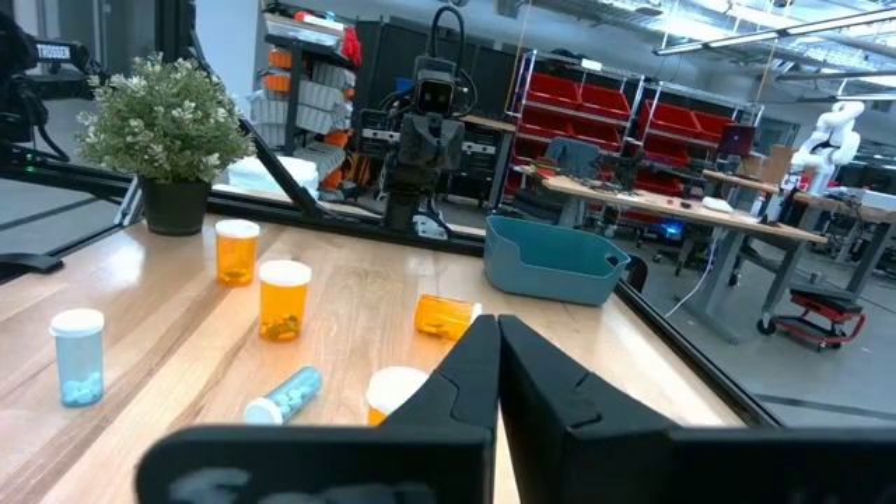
### how far ahead along the gripper direction is the small pale blue bottle at (76, 326)
Options: 8.1 cm | 15.3 cm
15.3 cm

### What left-right shift would put the TCP in line with the small pale blue bottle at (76, 326)?
Options: left 24.8 cm | right 24.8 cm
left 24.8 cm

